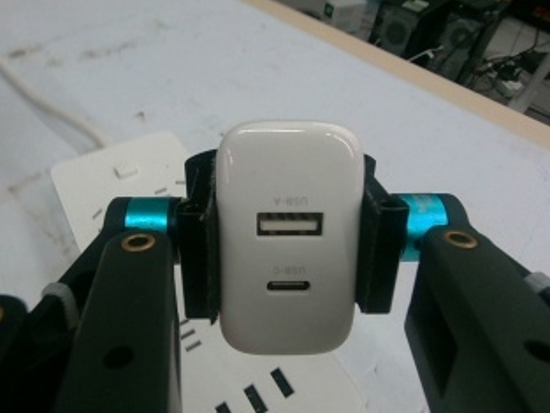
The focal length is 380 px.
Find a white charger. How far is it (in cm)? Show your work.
Pixel: (289, 162)
Opposite edges: (289, 122), (289, 354)
Size in pixels = 354 - 122 = 232 px
True size ≈ 5.7 cm
Depth = focal length · true size / size in pixels = 380 · 5.7 / 232 = 9.3 cm
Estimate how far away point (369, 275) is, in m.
0.087
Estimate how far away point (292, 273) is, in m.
0.091
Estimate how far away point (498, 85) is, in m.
1.611
